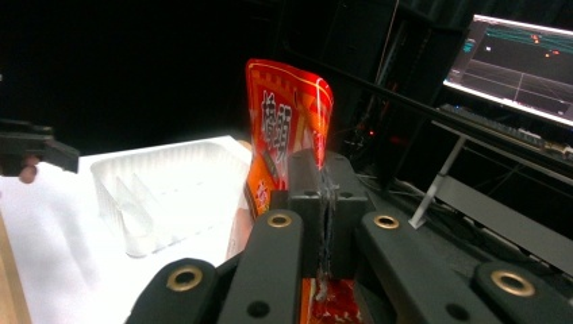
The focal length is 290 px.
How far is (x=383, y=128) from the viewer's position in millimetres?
2138

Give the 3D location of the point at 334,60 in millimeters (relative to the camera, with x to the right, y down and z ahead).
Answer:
(282, -588, 1699)

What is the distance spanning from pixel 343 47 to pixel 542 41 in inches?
34.69

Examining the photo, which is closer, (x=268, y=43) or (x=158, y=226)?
(x=158, y=226)

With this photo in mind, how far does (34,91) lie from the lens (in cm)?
104.1

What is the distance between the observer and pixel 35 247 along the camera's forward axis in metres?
0.40

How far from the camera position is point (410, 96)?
1.90 metres

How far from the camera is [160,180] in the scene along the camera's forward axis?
1.774 feet

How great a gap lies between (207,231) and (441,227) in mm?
1818

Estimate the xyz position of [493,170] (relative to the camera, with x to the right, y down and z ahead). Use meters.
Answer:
(1.197, 0.054, 1.678)

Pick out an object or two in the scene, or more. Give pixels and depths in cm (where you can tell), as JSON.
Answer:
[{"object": "monitor", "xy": [519, 64], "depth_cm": 131.8}, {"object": "bag", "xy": [287, 127]}]

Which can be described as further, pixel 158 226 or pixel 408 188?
pixel 408 188

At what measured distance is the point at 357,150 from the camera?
207.5 centimetres

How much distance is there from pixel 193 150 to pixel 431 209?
75.75 inches

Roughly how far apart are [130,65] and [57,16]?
27.1cm

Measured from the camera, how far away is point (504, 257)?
1.76 metres

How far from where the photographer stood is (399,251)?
2.40 inches

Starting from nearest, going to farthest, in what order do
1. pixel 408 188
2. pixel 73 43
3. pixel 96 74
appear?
pixel 73 43
pixel 96 74
pixel 408 188
